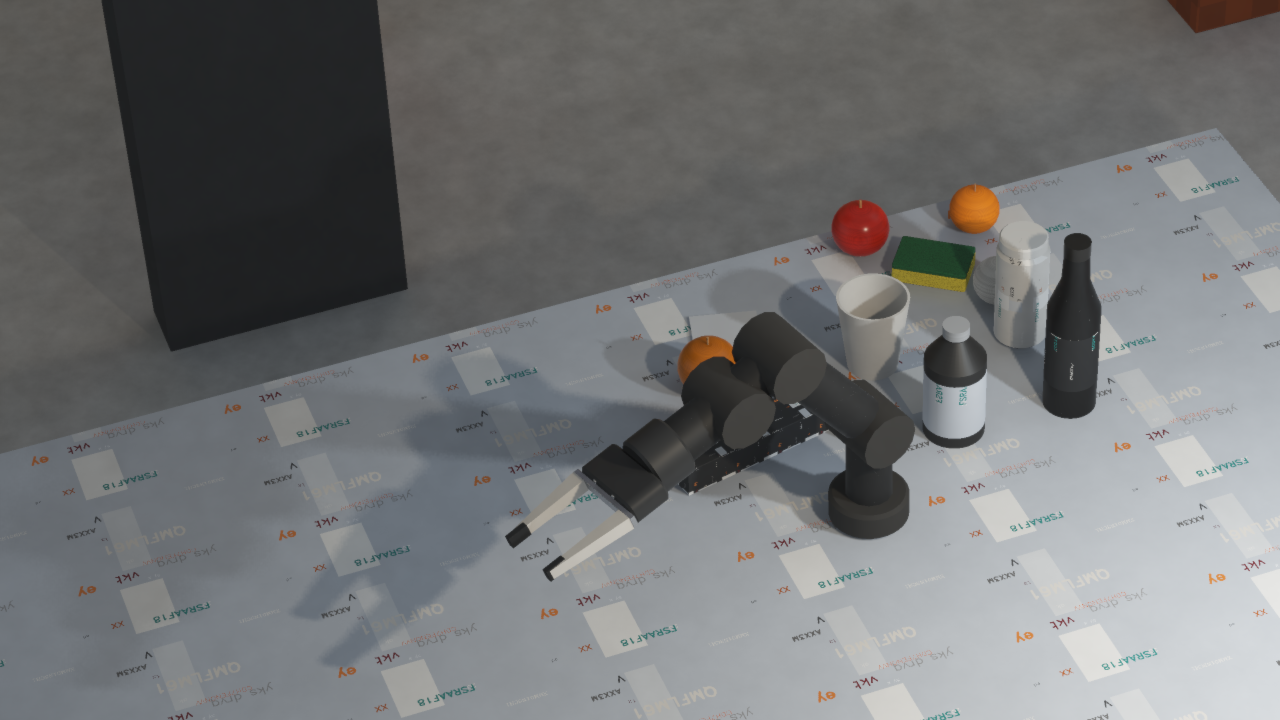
the sponge at [933, 263] distance from viewpoint = 4.12m
the jar camera range = 3.96m
the jar width = 0.06m
